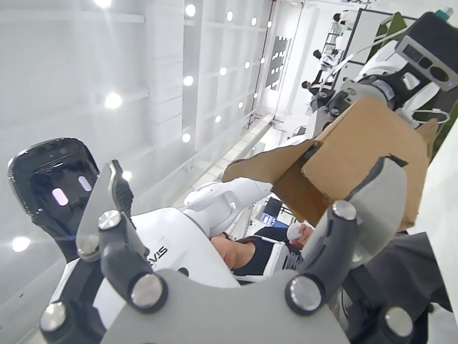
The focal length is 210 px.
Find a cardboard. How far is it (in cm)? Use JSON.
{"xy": [311, 174], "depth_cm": 16.3}
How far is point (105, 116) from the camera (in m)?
3.924
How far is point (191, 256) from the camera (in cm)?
38.1
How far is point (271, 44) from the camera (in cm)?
685.2
